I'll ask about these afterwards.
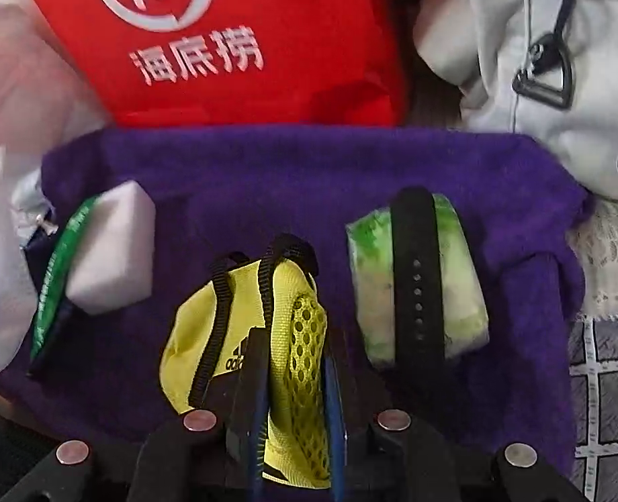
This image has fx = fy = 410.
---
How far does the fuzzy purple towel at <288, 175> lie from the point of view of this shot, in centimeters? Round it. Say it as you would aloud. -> Twenty-six centimetres.
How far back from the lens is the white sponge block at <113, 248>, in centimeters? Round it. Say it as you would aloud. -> Twenty-three centimetres.
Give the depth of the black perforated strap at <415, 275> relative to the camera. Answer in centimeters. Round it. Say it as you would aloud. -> Seventeen centimetres.
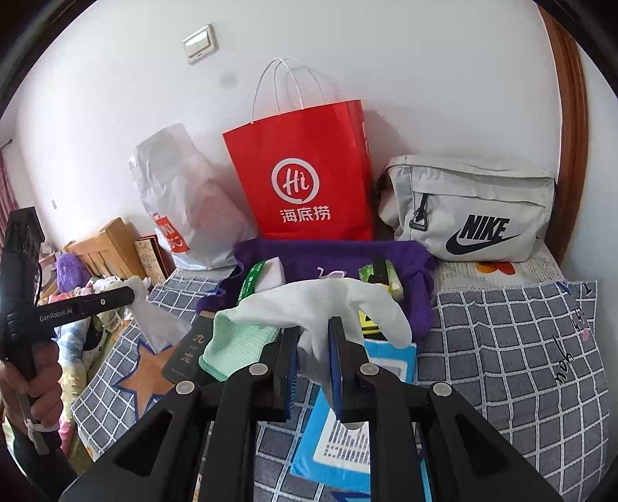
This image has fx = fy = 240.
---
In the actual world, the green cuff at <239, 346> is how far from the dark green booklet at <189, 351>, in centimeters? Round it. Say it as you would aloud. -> Nineteen centimetres.
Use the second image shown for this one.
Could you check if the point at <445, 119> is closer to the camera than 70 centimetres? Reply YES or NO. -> YES.
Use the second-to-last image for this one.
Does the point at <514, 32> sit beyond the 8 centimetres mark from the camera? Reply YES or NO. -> YES.
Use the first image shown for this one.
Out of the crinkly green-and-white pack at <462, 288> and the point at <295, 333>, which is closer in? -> The point at <295, 333>.
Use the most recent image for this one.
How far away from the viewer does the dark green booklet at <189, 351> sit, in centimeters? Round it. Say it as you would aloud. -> Twenty-seven centimetres.
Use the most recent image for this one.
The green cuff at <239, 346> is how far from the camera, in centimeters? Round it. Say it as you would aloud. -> Fourteen centimetres.
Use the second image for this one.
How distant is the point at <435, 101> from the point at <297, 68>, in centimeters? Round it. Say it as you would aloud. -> Twenty-seven centimetres.
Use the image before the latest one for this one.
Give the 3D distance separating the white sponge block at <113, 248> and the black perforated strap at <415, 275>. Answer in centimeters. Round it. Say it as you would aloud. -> Seventeen centimetres.
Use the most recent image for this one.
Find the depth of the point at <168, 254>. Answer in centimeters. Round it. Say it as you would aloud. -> Eighty-three centimetres.
